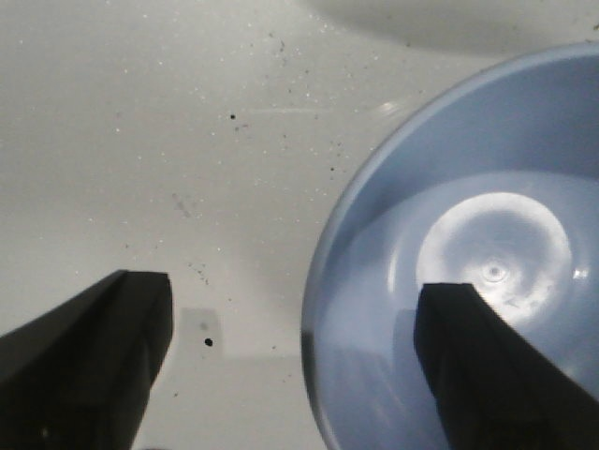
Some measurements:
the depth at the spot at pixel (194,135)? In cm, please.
The depth is 16.3 cm.
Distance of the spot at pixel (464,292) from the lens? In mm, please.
103 mm, roughly.
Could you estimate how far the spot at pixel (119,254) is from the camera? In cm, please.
Estimated at 17.0 cm.
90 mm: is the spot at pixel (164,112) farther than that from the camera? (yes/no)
Yes.
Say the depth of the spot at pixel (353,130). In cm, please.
I'd say 16.0 cm.
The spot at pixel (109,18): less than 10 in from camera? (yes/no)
Yes.
